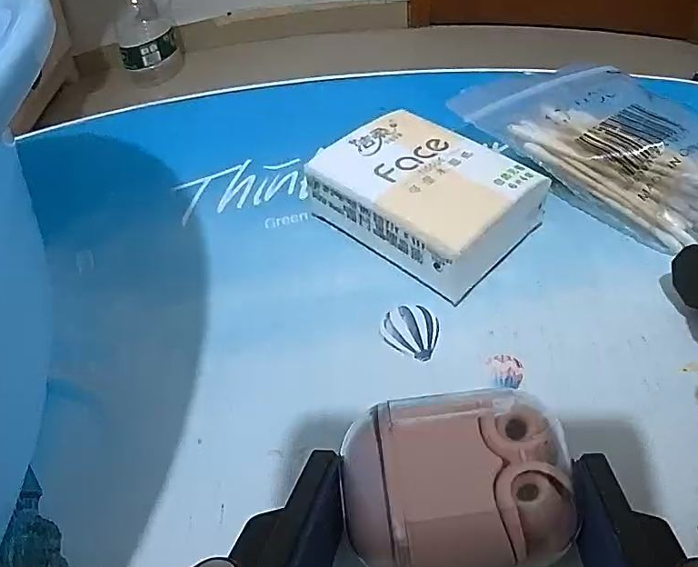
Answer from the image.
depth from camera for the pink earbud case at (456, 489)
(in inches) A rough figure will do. ~4 in
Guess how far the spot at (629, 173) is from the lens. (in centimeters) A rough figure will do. ~16 cm
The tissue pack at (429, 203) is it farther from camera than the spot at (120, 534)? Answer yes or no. yes
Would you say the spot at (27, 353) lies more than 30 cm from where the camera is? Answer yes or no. no
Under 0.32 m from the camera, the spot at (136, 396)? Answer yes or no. yes
